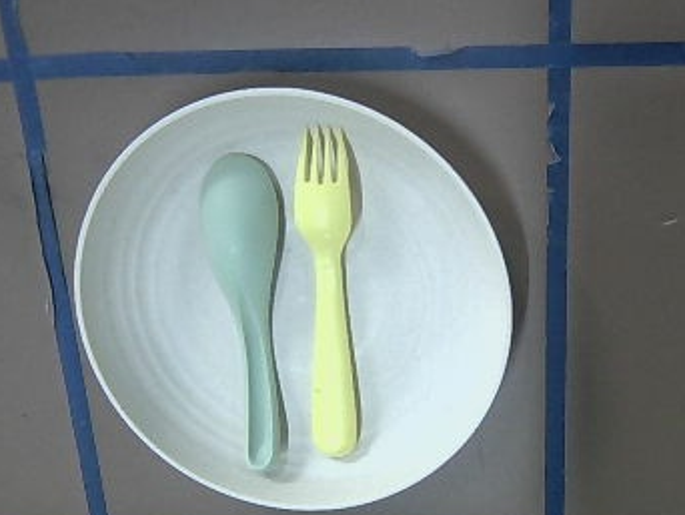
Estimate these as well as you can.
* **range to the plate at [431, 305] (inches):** 17.4
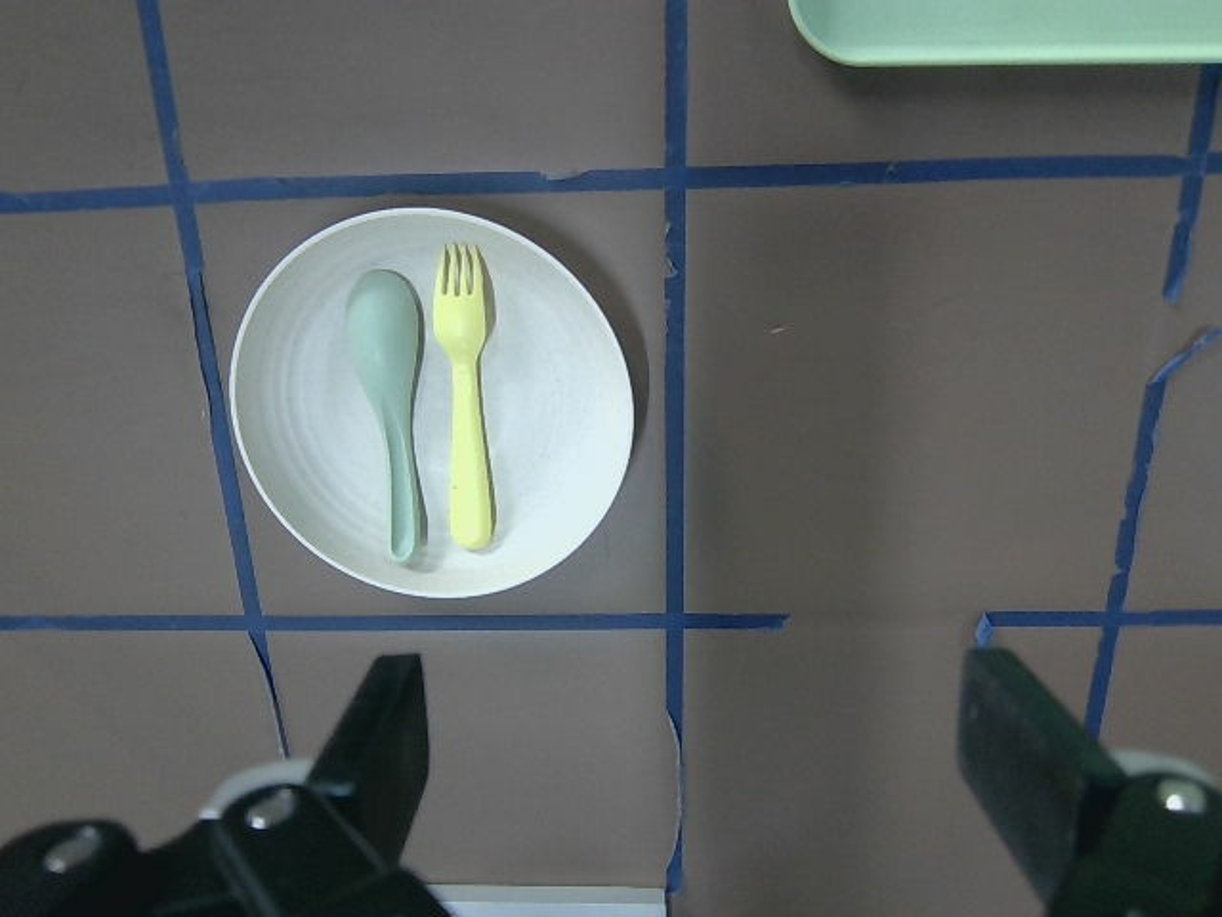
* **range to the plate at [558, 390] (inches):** 17.9
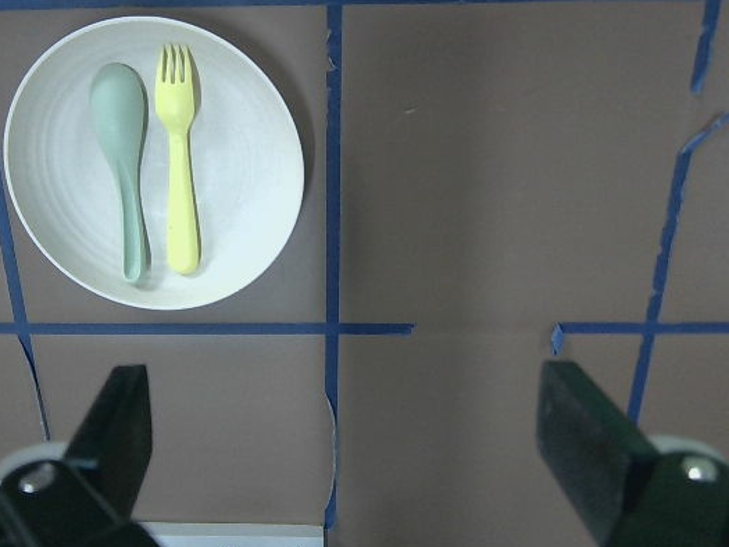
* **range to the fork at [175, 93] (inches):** 16.5
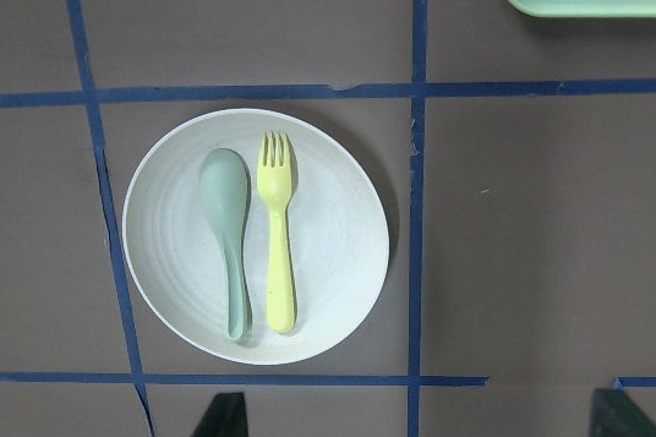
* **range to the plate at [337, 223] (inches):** 17.3
